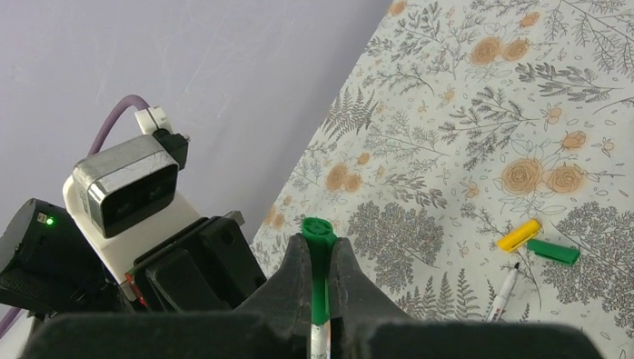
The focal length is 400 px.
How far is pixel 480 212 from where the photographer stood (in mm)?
408

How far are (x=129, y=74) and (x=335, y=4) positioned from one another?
35.2cm

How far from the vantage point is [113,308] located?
0.908 feet

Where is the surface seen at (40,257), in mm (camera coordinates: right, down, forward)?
(-168, 48, 239)

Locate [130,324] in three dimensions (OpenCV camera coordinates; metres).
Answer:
(-0.016, 0.013, 0.034)

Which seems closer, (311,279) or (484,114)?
(311,279)

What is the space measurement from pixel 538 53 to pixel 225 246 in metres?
0.403

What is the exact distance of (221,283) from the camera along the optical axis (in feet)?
0.714

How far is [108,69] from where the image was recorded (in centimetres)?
56.6

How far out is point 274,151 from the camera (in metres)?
0.731

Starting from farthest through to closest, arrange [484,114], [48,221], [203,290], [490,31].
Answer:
[490,31]
[484,114]
[48,221]
[203,290]

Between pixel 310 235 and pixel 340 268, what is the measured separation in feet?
0.102

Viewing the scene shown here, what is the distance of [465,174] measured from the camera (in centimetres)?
44.0

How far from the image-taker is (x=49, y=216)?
246mm

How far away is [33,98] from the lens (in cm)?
53.7

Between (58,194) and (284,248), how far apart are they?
1.142ft

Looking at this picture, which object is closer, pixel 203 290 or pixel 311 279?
pixel 311 279

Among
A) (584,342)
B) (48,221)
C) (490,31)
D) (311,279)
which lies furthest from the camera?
(490,31)

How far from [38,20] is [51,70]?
0.199 ft

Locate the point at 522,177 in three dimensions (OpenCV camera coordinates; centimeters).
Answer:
(20.6, -0.2, 38.8)

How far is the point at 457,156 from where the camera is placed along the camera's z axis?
45.8cm

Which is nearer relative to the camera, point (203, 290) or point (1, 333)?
point (203, 290)

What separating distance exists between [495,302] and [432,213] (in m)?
0.128
